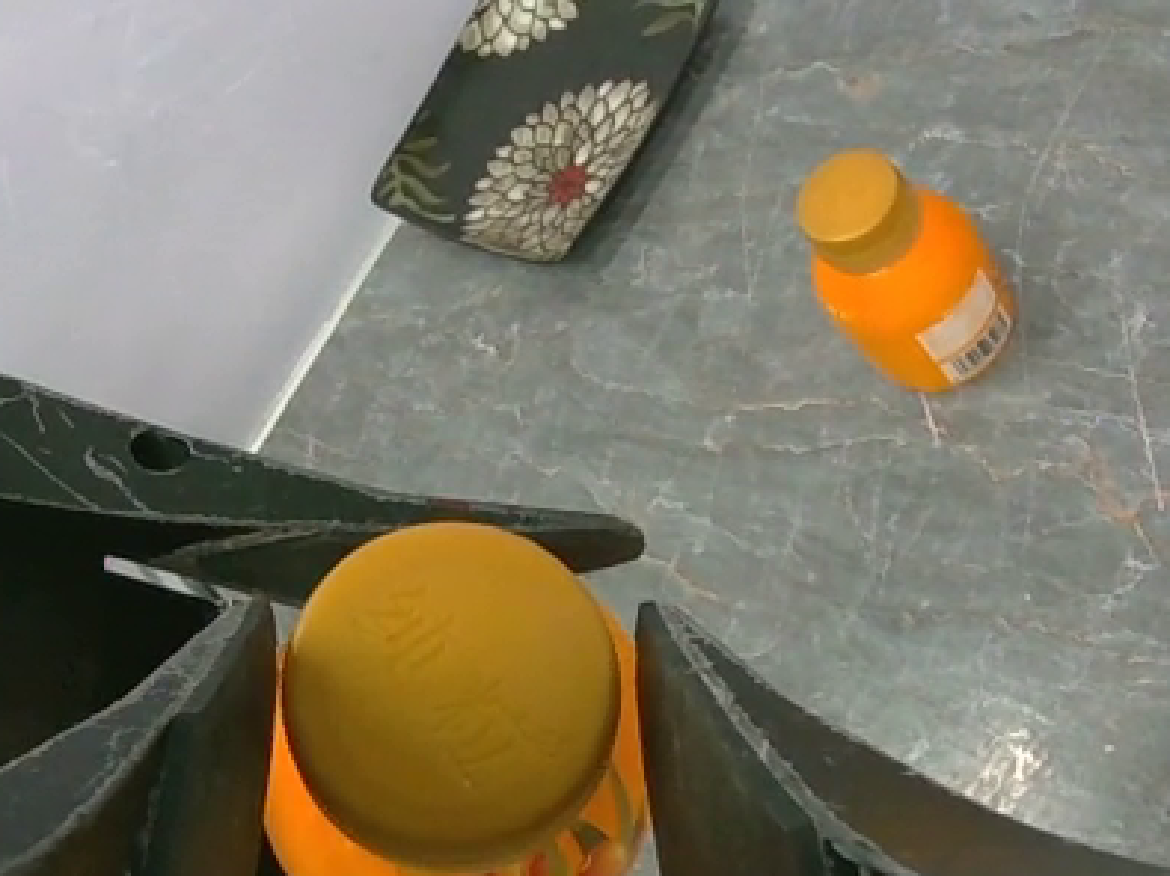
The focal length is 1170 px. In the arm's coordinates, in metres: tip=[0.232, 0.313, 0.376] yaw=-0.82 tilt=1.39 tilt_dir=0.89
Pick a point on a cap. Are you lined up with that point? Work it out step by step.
Cap: at (449, 684)
Spot straight below the gripper: (457, 627)
Offset right in the picture ≈ 0.007 m
Offset up in the picture ≈ -0.010 m
Picture right, in the arm's axes = (cos(yaw), sin(yaw)) = (cos(-0.82), sin(-0.82)) = (0.682, -0.731)
Picture up, in the arm's axes = (-sin(yaw), cos(yaw)) = (0.731, 0.682)
Move = offset right · picture right + offset up · picture up = 0.007 · (0.682, -0.731) + (-0.010) · (0.731, 0.682) = (-0.003, -0.012) m
New position = tip + move = (0.232, 0.313) + (-0.003, -0.012) = (0.229, 0.301) m
Length of the move = √((-0.003)² + (-0.012)²) = 0.012 m
Lined up (within 0.02 m)? 0.012 < 0.02, so yes
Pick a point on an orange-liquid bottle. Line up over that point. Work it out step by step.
Orange-liquid bottle: at (910, 283)
Spot straight below the gripper: (457, 627)
Offset right in the picture ≈ 0.007 m
Offset up in the picture ≈ 0.211 m
Picture right, in the arm's axes = (cos(yaw), sin(yaw)) = (cos(-0.82), sin(-0.82)) = (0.682, -0.731)
Picture up, in the arm's axes = (-sin(yaw), cos(yaw)) = (0.731, 0.682)
Move = offset right · picture right + offset up · picture up = 0.007 · (0.682, -0.731) + 0.211 · (0.731, 0.682) = (0.159, 0.139) m
New position = tip + move = (0.232, 0.313) + (0.159, 0.139) = (0.391, 0.452) m
Length of the move = √(0.159² + 0.139²) = 0.211 m
Lined up before moving (within 0.02 m)? 0.211 ≥ 0.02, so no
